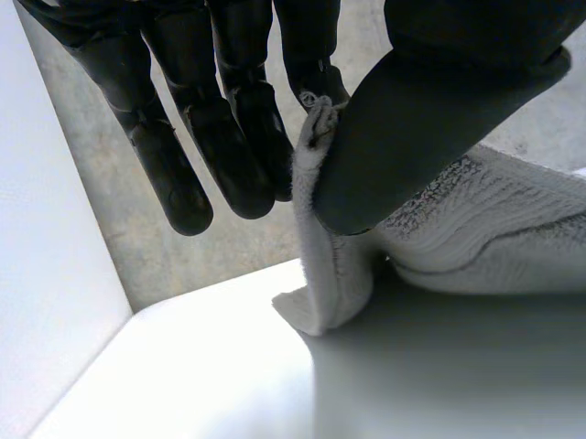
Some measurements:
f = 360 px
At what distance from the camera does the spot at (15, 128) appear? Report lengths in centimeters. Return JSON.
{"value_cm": 46.0}
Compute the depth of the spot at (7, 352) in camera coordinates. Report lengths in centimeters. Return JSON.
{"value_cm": 34.6}
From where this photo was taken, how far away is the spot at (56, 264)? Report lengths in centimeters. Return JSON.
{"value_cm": 45.9}
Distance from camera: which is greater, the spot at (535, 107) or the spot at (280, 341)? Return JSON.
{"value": "spot at (535, 107)"}
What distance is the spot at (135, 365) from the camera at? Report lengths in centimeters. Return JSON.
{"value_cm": 41.4}
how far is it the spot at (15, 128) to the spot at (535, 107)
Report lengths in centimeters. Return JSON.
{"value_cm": 84.5}
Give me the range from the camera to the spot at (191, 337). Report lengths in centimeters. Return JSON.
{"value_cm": 44.9}
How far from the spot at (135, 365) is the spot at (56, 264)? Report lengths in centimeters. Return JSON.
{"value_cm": 17.1}
